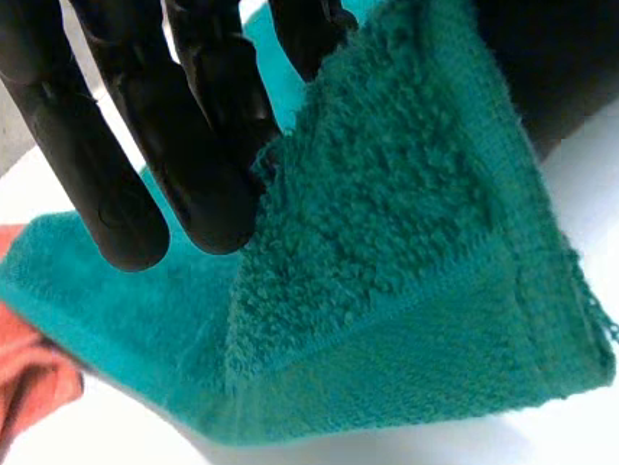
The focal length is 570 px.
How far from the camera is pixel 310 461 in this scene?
226mm

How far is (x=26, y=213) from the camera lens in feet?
1.678

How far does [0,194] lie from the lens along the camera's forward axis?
1.929 ft

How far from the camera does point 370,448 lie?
0.223m

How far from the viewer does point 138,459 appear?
0.247 meters

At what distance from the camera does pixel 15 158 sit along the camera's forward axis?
63.3 centimetres

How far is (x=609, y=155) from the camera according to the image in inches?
11.27

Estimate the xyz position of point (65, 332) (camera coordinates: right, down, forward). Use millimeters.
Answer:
(-132, 54, 299)

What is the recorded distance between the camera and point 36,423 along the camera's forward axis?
0.909ft

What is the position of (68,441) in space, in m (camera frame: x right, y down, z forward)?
(-0.117, 0.101, 0.264)

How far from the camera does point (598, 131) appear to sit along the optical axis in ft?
0.978
